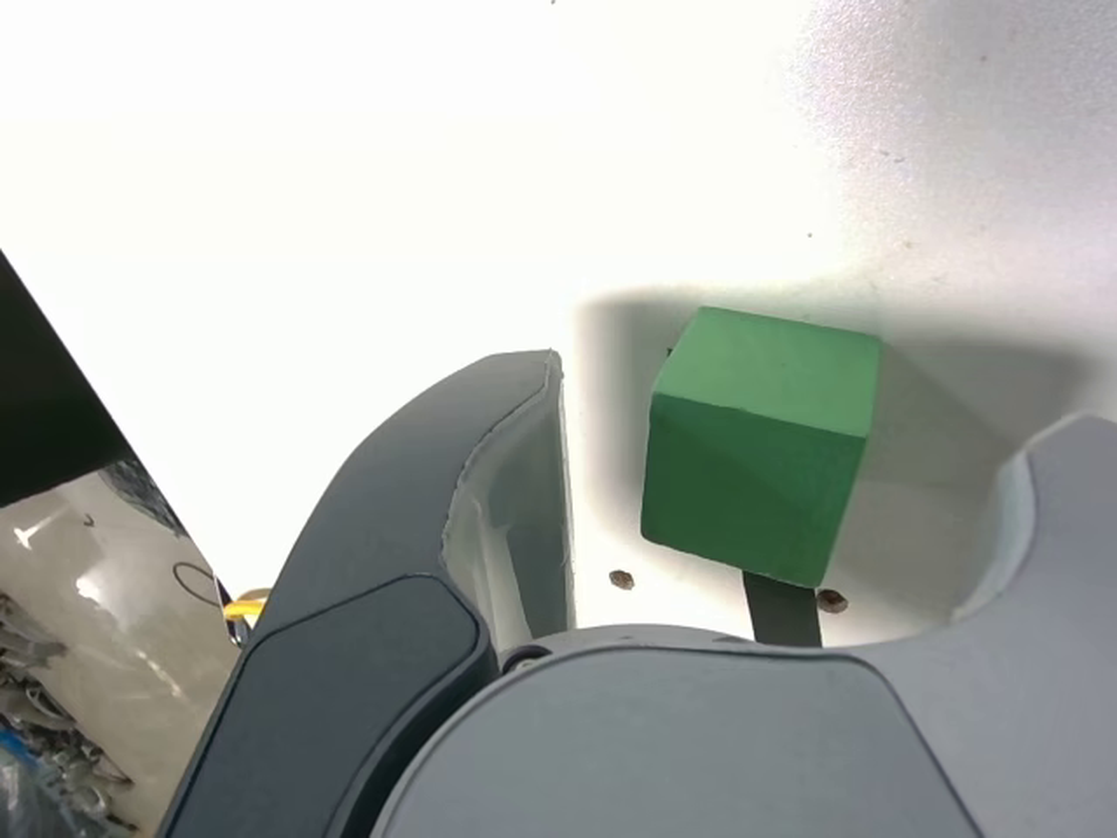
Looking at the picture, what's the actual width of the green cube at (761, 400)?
I'd estimate 3.8 centimetres.
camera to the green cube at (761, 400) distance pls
Roughly 12.7 centimetres from the viewpoint.
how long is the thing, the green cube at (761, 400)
close to 5.4 centimetres
